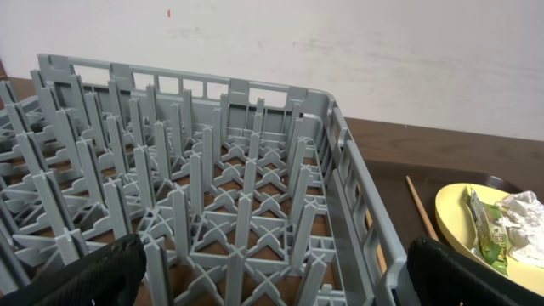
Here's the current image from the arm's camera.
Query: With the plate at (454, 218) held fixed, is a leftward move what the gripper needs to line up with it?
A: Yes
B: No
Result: B
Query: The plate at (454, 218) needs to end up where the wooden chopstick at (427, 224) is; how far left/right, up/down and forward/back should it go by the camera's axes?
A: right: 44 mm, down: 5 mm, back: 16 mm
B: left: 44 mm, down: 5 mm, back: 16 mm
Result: B
